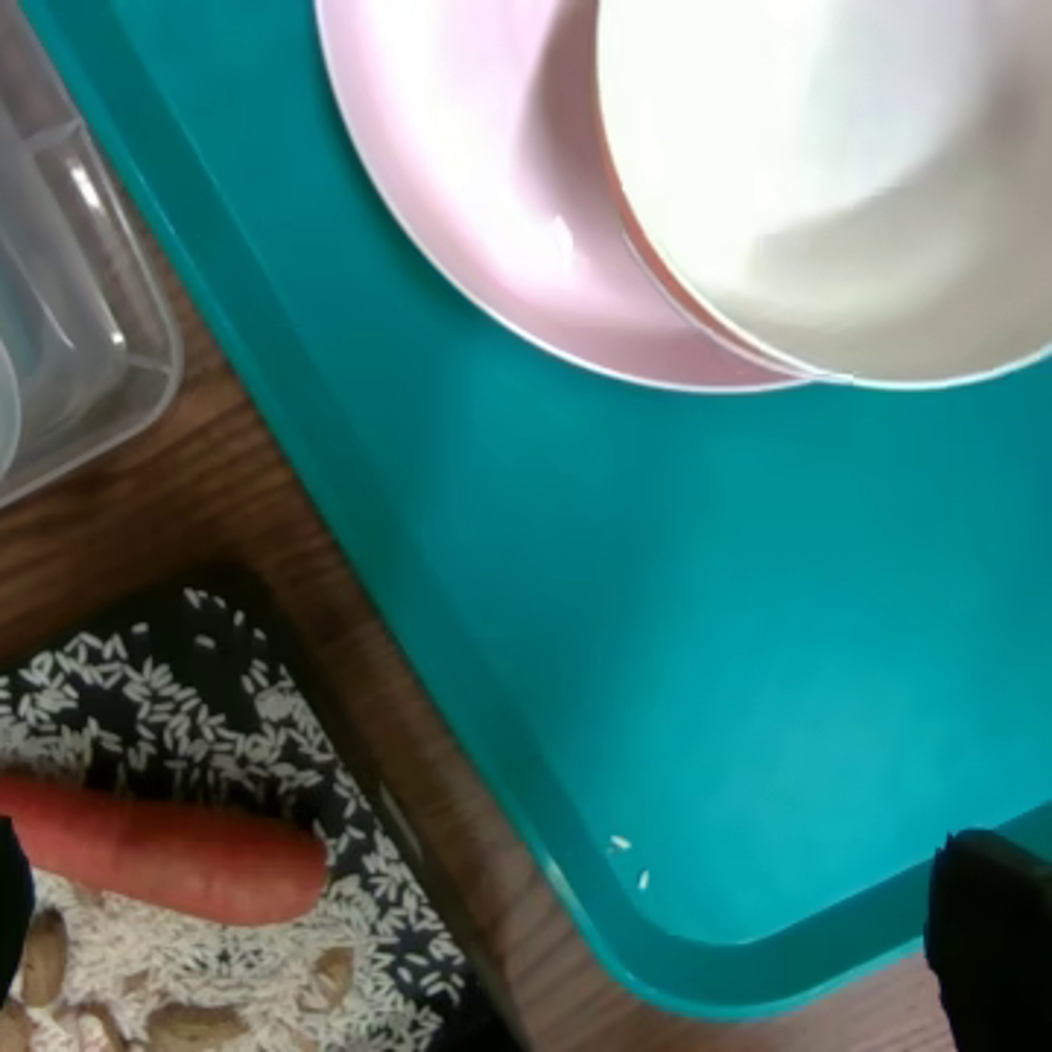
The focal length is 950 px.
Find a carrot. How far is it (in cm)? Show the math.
Pixel: (86, 837)
Edges: (66, 877), (87, 789)
Apparent size = √((87 - 66)² + (877 - 789)²) = 90 px
Actual size ≈ 2.2 cm
Depth = focal length × actual size / apparent size = 950 × 2.2 / 90 = 23.2 cm
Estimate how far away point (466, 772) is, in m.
0.28
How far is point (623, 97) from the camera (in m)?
0.22
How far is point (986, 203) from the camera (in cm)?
22.0
